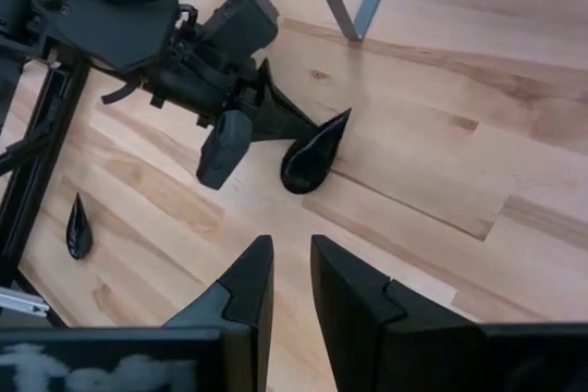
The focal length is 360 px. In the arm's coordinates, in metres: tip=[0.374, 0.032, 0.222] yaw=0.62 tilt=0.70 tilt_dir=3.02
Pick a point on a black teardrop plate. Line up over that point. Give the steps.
Black teardrop plate: pixel (313, 154)
Spot straight below the gripper: (418, 235)
Error right in the picture ~ -0.089 m
Error up in the picture ~ 0.077 m
Picture right, in the arm's axes = (cos(yaw), sin(yaw)) = (cos(0.62), sin(0.62)) = (0.814, 0.581)
Picture up, in the arm's axes = (-sin(yaw), cos(yaw)) = (-0.581, 0.814)
Move = error right * picture right + error up * picture up = -0.089 * (0.814, 0.581) + 0.077 * (-0.581, 0.814) = (-0.117, 0.011) m
New position = tip + move = (0.374, 0.032) + (-0.117, 0.011) = (0.257, 0.043) m
Distance to move = sqrt((-0.117)**2 + 0.011**2) = 0.118 m
Lined up to begin with (within 0.02 m)? 0.118 >= 0.02, so no
